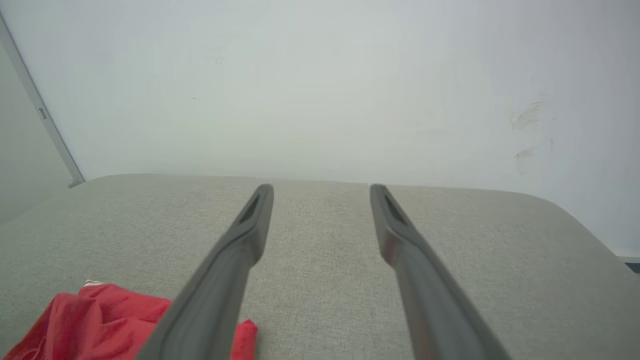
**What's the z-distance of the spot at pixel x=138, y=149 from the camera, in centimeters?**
It's about 81.5 centimeters away.

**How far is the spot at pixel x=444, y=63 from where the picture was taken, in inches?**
Roughly 20.8 inches from the viewpoint.

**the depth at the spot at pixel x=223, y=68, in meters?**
Looks like 0.627 meters.

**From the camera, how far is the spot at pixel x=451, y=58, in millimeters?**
About 521 millimeters.

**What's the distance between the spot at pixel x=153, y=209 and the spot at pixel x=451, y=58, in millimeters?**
Somewhere around 686 millimeters.

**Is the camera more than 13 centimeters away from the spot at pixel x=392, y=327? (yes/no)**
yes

